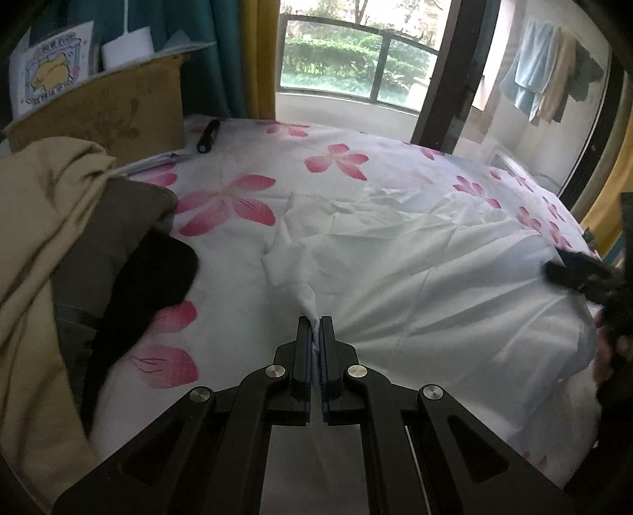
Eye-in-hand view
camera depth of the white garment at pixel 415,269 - 149 millimeters
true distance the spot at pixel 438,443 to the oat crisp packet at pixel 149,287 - No oat crisp packet in this image
